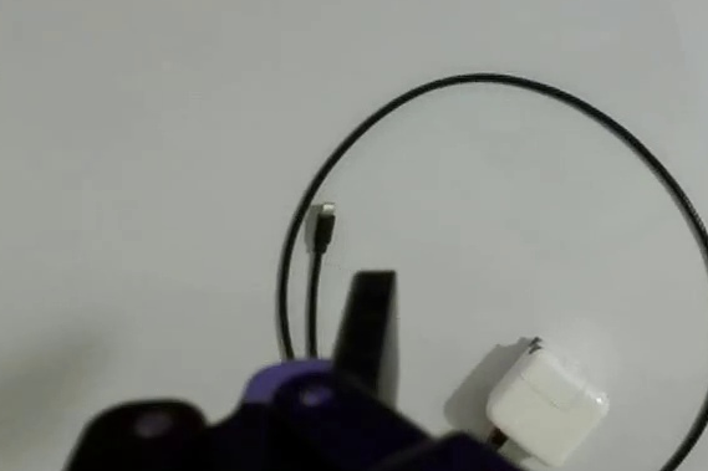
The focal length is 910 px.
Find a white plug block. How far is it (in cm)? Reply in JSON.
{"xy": [549, 405], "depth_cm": 41.8}
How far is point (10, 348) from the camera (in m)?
0.474
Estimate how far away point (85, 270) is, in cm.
46.6
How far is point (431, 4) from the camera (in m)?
0.434
